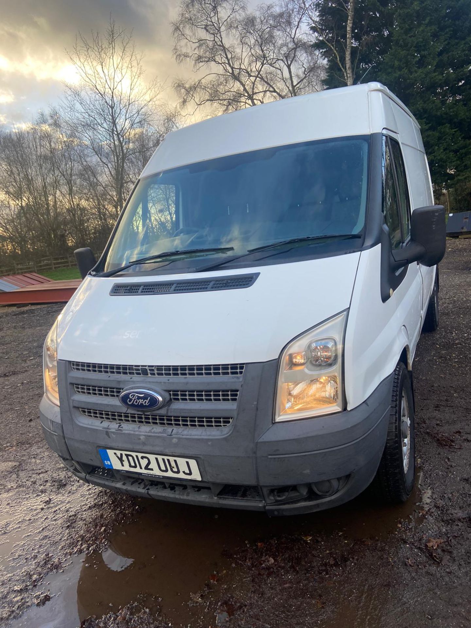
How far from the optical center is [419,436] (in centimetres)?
349

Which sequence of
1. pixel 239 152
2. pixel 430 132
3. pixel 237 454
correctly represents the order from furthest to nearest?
1. pixel 430 132
2. pixel 239 152
3. pixel 237 454

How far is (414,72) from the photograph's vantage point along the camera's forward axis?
72.5ft

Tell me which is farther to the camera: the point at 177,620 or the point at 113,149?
the point at 113,149

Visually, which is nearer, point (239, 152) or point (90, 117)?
point (239, 152)

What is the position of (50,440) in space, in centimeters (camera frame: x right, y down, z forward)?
(-109, 75, 261)

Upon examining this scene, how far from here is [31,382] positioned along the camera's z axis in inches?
237

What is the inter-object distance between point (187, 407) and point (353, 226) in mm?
1420

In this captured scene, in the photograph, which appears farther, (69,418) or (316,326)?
(69,418)

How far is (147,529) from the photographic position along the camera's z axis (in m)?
2.75

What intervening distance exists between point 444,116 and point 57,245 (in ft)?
89.9

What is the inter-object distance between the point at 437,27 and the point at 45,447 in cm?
2758

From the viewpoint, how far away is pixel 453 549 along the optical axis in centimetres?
230

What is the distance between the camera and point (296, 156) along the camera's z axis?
303cm

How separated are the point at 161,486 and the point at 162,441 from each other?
36 cm

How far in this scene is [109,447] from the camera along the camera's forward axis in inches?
92.0

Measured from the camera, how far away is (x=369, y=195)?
8.84 feet

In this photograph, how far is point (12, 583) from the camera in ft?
8.02

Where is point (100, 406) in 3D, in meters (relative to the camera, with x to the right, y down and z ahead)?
(-0.73, 0.49, 2.38)

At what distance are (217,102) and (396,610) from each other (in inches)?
1029

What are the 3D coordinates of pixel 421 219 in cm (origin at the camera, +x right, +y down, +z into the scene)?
(116, -59, 276)

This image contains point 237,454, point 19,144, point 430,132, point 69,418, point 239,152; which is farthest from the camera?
point 19,144

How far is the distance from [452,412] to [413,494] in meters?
1.32
